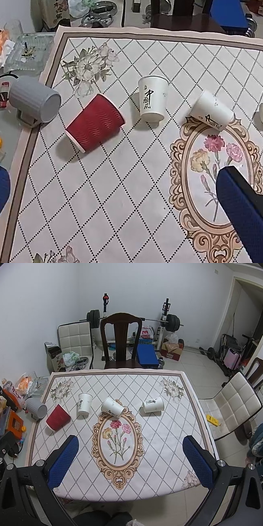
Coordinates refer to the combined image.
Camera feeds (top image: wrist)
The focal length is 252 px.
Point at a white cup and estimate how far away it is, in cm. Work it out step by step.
Position in the image: (151, 98)
Opposite edges: (148, 124), (154, 75)
Size in the image = sqrt((154 - 148)^2 + (124 - 75)^2) = 49 px
Actual size: about 10.8 cm
Depth = focal length * actual size / size in the image = 252 * 10.8 / 49 = 55.5 cm
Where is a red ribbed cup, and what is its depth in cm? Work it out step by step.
Position in the image: (95, 123)
Opposite edges: (74, 146), (115, 106)
Size in the image = sqrt((115 - 74)^2 + (146 - 106)^2) = 57 px
Actual size: about 11.2 cm
Depth = focal length * actual size / size in the image = 252 * 11.2 / 57 = 49.5 cm
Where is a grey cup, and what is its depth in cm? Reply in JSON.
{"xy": [35, 101], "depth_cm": 52.1}
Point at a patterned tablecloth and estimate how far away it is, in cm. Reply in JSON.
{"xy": [109, 206], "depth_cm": 45.2}
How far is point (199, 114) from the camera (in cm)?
51.5
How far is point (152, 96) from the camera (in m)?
0.529
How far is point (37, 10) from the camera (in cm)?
115.3
